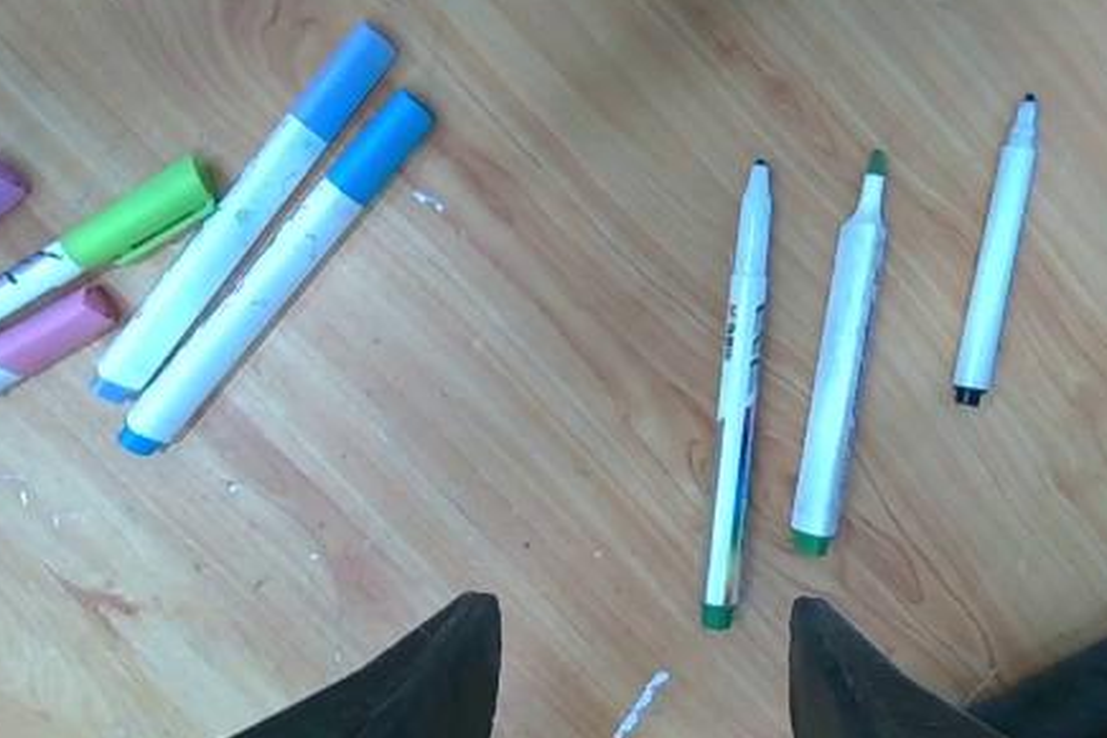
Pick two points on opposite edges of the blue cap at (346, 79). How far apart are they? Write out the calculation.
Actual size: about 3.1 cm
Opposite edges: (309, 128), (381, 33)
Size in the image = sqrt((381 - 309)^2 + (128 - 33)^2) = 119 px
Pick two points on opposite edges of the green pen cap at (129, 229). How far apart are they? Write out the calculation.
Actual size: about 4.2 cm
Opposite edges: (77, 264), (207, 178)
Size in the image = sqrt((207 - 77)^2 + (264 - 178)^2) = 156 px
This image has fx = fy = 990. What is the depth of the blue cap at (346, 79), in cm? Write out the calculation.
Depth = focal length * actual size / size in the image = 990 * 3.1 / 119 = 25.8 cm
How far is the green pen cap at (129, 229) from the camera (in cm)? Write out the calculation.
Depth = focal length * actual size / size in the image = 990 * 4.2 / 156 = 26.7 cm
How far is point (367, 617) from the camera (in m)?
0.29
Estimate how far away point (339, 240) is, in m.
0.27
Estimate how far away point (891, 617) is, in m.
0.29
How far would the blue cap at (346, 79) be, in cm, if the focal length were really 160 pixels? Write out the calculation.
Depth = focal length * actual size / size in the image = 160 * 3.1 / 119 = 4.2 cm
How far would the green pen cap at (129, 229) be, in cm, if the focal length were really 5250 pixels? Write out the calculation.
Depth = focal length * actual size / size in the image = 5250 * 4.2 / 156 = 141.3 cm
